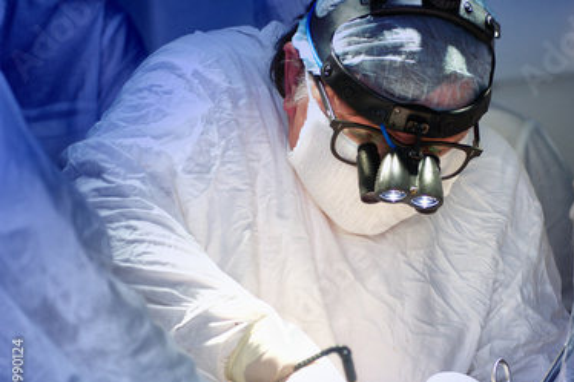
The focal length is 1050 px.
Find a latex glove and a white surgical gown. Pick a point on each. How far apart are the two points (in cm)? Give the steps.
Latex glove: pixel (281, 381), depth ≈ 120.0 cm
White surgical gown: pixel (301, 263), depth ≈ 135.1 cm
Difference in the image plane ≈ 13.5 cm
Depth difference = 135.1 - 120.0 = 15.1 cm
Total distance = √(difference in the image plane² + depth difference²) = √(13.5² + 15.1²) = 20.3 cm
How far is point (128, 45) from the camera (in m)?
1.452
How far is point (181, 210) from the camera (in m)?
1.294
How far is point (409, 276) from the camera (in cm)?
141.7
